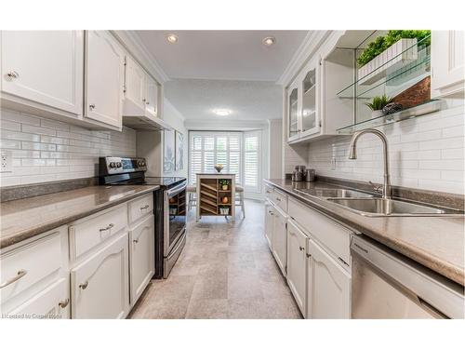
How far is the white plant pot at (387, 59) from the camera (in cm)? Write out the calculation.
Endpoints: (357, 79), (417, 44)
Physical size ≈ 42.6 cm
Size in pixels = sqrt((417 - 357)^2 + (79 - 44)^2) = 69 px
Focal length ≈ 220 px
Depth = focal length * physical size / size in pixels = 220 * 42.6 / 69 = 135.8 cm
